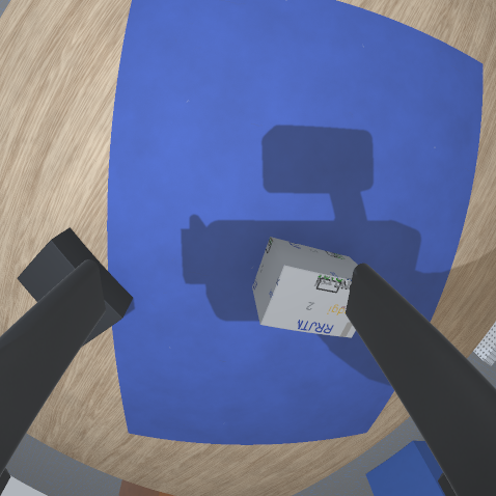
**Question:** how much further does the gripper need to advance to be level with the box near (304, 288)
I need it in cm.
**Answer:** 12.2 centimetres

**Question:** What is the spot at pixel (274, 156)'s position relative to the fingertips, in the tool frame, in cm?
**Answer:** right 4.6 centimetres, then up 4.3 centimetres, then forward 19.1 centimetres

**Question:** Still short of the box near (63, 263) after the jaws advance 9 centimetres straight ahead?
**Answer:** yes

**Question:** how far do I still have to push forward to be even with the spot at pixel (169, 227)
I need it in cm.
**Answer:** 19.0 centimetres

